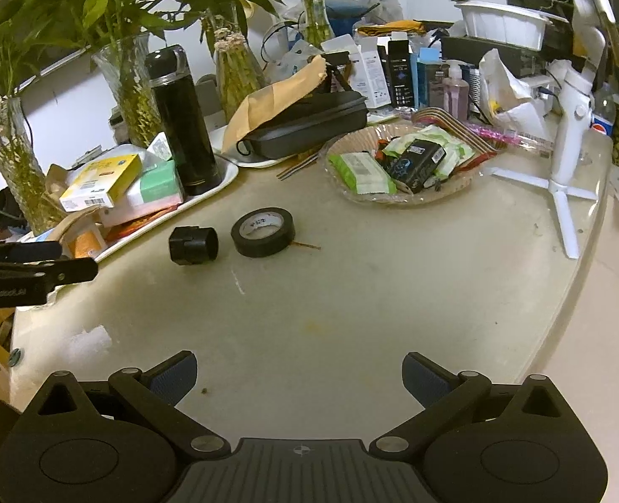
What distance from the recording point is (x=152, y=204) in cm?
42.2

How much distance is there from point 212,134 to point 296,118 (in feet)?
1.073

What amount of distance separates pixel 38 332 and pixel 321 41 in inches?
31.79

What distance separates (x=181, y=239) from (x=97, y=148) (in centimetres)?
77.0

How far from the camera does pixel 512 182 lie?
1.274 feet

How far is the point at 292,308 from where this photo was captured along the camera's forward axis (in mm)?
281

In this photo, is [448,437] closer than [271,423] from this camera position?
Yes

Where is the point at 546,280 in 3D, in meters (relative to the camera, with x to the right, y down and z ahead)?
(0.243, 0.024, 0.255)

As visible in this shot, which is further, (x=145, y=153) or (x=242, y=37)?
(x=145, y=153)

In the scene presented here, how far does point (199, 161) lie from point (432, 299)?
375 millimetres

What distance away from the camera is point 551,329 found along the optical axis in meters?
0.216

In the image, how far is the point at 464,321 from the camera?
0.792 ft

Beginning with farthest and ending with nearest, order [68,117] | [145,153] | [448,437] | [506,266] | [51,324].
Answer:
[68,117] → [145,153] → [51,324] → [506,266] → [448,437]

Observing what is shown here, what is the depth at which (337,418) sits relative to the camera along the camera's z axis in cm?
19.8

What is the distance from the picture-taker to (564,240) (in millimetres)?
280

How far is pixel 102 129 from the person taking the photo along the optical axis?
82.4cm

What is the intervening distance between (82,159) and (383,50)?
0.878 meters

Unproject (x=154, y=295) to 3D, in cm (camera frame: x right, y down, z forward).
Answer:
(-17.4, 4.6, 32.1)

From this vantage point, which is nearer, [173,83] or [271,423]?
[271,423]

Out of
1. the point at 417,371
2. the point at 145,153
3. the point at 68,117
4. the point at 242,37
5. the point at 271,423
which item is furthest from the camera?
the point at 68,117

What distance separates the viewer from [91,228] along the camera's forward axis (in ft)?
1.179

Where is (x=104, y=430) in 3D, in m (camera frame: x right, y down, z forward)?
(-0.044, 0.037, 0.048)

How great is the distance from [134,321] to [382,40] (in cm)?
67.1
